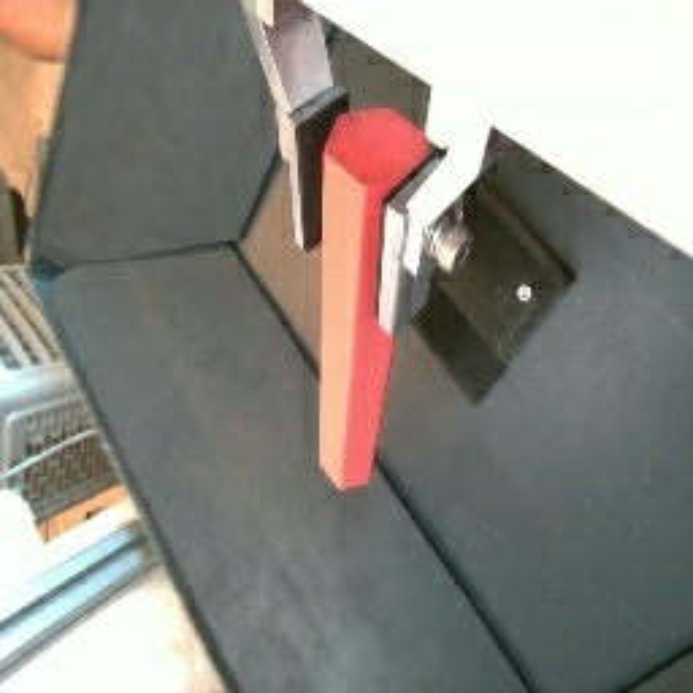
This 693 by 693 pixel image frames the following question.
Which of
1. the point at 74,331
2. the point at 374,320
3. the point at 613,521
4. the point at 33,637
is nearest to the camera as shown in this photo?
the point at 374,320

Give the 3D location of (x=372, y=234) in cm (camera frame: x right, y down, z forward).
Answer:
(1.0, -2.4, 12.2)

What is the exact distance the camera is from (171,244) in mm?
506

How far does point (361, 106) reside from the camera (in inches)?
16.18

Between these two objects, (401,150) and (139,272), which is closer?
(401,150)

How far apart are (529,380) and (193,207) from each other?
38.1cm

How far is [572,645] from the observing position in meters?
0.365

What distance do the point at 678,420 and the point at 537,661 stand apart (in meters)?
0.202

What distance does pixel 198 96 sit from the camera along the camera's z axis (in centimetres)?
43.0

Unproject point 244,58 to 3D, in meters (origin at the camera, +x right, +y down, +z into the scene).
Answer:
(-0.093, -0.215, 0.416)

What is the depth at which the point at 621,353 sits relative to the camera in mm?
322

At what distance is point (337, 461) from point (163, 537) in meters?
0.282

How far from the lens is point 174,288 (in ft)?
1.631

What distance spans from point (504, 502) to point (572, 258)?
169 mm

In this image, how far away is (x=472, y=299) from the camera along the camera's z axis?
37.0 cm

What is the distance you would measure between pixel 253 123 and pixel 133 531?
356 millimetres

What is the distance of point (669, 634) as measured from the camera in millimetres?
327

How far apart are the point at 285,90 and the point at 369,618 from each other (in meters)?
0.371

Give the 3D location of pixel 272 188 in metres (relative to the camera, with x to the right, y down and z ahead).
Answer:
(-0.076, -0.135, 0.479)

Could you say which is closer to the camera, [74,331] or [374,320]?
[374,320]

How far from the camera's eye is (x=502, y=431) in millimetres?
376

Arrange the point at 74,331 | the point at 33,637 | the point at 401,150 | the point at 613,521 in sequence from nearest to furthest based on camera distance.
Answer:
the point at 401,150 → the point at 613,521 → the point at 33,637 → the point at 74,331

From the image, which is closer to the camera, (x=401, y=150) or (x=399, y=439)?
(x=401, y=150)
